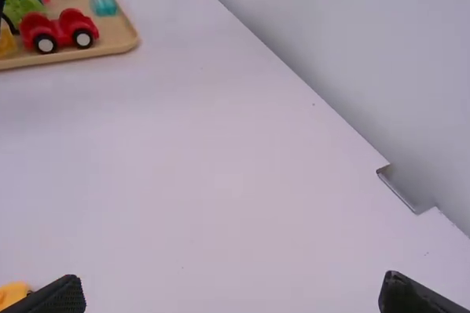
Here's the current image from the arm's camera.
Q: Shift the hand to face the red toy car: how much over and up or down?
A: 241mm to the left, then 67mm up.
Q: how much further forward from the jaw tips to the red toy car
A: 366mm.
